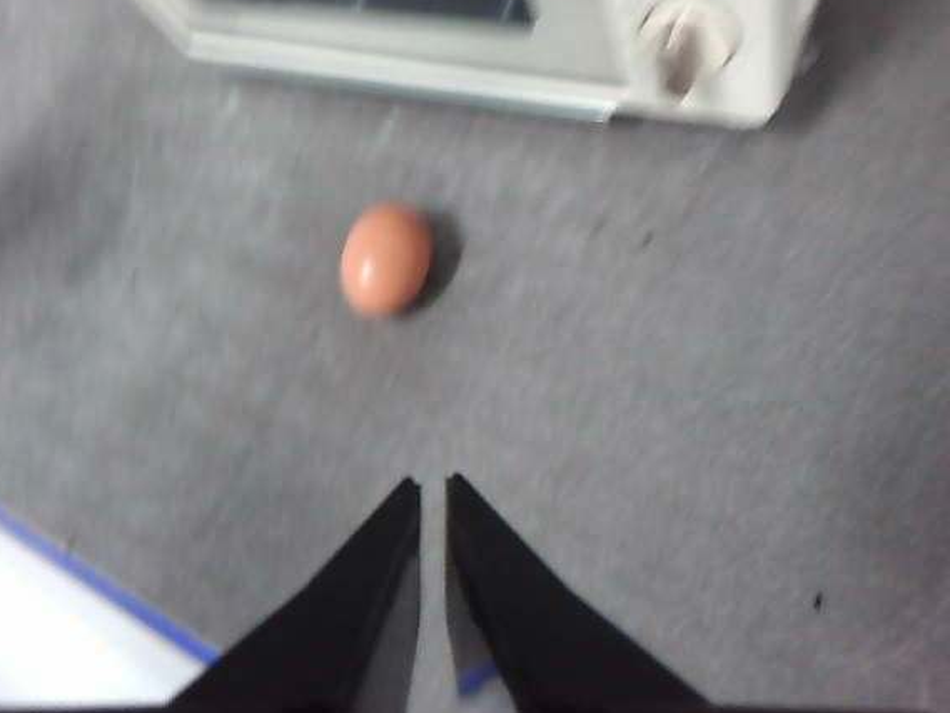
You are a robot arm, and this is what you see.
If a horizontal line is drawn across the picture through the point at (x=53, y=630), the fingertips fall above it.
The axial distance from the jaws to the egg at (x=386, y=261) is 24.0 cm.
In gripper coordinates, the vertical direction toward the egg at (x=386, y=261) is down.
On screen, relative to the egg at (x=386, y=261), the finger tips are lower.
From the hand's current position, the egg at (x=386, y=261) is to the left.
